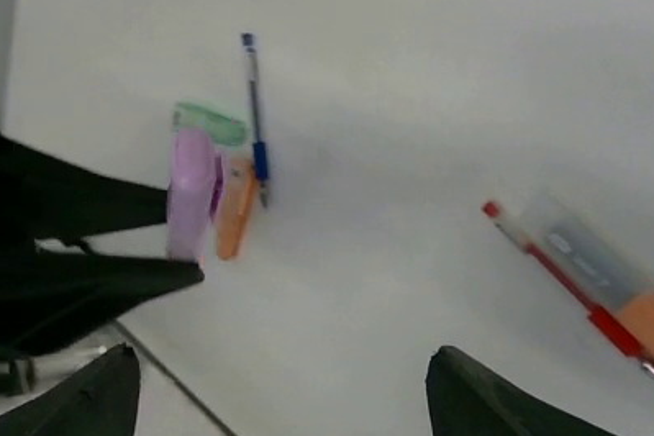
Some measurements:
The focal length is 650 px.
Going straight to the red pen at [602, 320] from the orange-capped highlighter at [241, 186], does the wrist move toward the image's left or right side?
(A) right
(B) left
-> A
Rotate the picture 90 degrees anticlockwise: which edge, top or bottom, is the red pen at [602, 320] now closer to?
(A) bottom
(B) top
-> B
If you crop this photo a little at a time from the bottom edge, which of the red pen at [602, 320] or the orange-capped highlighter at [241, 186] gets cut off first?
(A) the orange-capped highlighter
(B) the red pen
-> B
